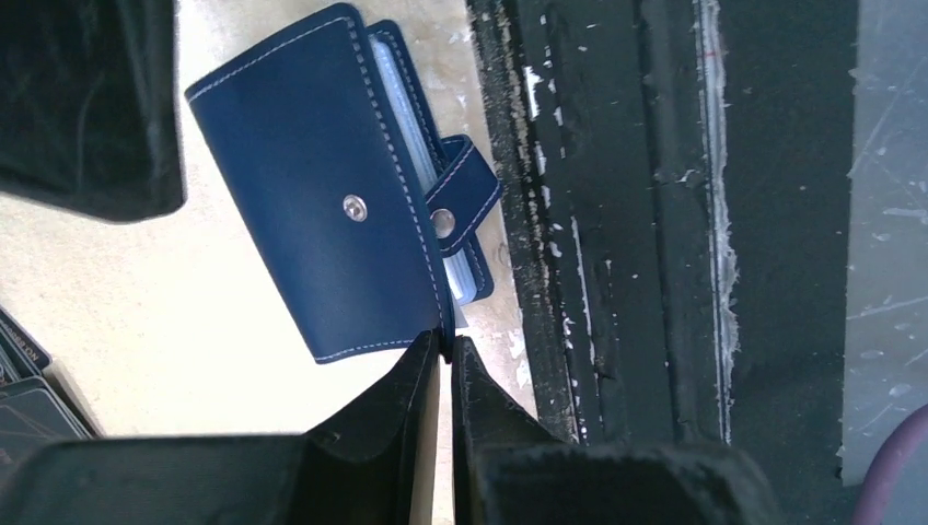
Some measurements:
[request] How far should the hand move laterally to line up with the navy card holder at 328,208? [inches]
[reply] left 1.4
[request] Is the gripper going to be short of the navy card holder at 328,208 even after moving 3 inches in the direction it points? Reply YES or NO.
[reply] NO
